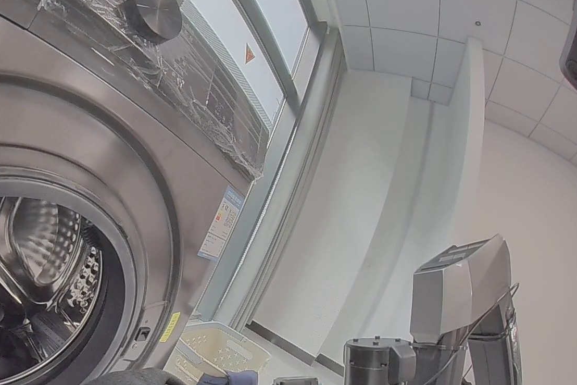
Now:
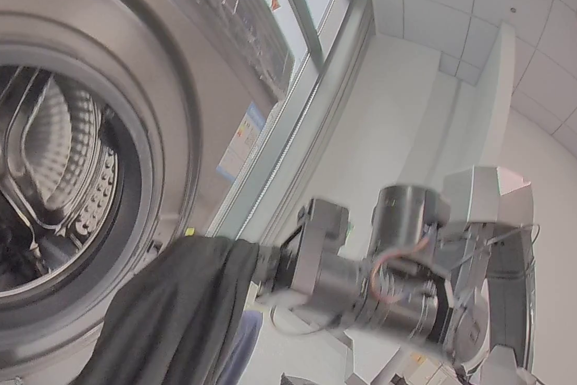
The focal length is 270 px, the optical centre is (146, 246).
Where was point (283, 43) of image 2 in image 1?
[256, 121]
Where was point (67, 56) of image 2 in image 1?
[43, 182]
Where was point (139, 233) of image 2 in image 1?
[125, 326]
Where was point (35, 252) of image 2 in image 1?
[27, 328]
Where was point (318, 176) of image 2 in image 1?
[303, 220]
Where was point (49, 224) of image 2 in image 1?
[40, 300]
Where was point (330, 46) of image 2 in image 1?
[305, 88]
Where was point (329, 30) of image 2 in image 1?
[303, 73]
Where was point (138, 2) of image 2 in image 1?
[109, 117]
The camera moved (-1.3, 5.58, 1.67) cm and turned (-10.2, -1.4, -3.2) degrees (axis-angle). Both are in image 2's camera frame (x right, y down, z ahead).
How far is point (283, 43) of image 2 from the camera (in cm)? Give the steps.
In image 1: (256, 121)
Lens distortion: too large to triangulate
Depth by eye: about 30.2 cm
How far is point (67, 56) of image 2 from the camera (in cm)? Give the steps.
In image 1: (43, 182)
Lens distortion: too large to triangulate
Depth by eye: about 18.0 cm
